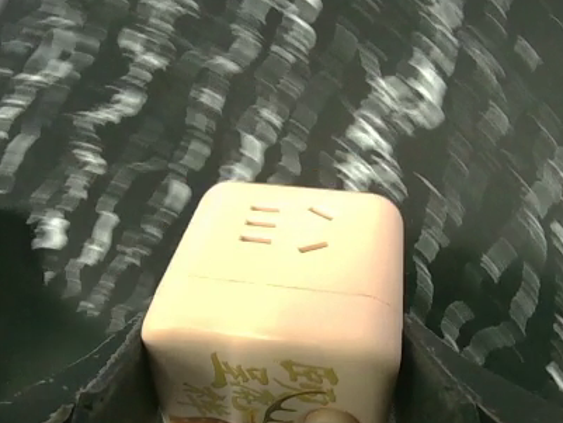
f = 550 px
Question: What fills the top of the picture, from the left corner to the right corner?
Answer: a dark surface with pale wavy streaks

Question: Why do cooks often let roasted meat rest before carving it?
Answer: Resting helps the meat keep more of its juices when it is cut.

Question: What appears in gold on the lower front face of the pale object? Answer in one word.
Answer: writing

Question: Which is nearest the camera out of the plug at (278, 314) and the point at (59, 215)?
Answer: the plug at (278, 314)

Question: how far away is the point at (318, 208) from the camera in this shot
Give it in mm.
Answer: about 144 millimeters

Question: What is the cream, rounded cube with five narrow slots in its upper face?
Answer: a power socket adapter

Question: Depth check: is the point at (260, 97) in front of the point at (517, 267) from the camera's point of view?
Answer: no

